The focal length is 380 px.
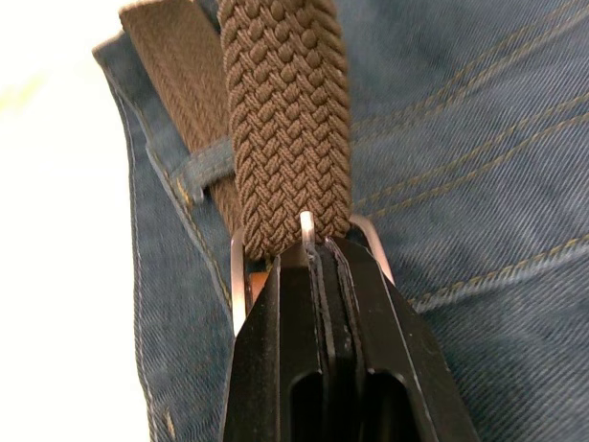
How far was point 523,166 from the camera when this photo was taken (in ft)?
0.360

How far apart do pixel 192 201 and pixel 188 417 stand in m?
0.067

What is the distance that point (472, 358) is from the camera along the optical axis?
90 millimetres

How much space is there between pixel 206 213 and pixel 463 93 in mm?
99

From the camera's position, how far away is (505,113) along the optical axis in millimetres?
121

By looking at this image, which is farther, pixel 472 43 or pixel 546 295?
pixel 472 43

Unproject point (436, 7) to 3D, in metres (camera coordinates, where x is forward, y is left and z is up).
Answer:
(0.149, -0.057, 0.086)

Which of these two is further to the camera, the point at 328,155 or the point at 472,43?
the point at 472,43

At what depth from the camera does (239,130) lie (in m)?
0.091

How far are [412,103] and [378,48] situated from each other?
37 millimetres

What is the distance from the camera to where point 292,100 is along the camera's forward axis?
0.289ft

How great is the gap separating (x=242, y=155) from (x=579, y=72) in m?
0.112

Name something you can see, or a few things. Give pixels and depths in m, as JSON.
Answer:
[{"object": "buckle", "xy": [364, 230], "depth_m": 0.097}]

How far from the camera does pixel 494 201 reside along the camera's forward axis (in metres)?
0.107

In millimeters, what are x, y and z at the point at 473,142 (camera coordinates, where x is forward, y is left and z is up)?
(120, -58, 25)

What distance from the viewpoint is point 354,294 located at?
0.219ft

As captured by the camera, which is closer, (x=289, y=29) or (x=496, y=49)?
(x=289, y=29)

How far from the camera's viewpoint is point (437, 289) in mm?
100
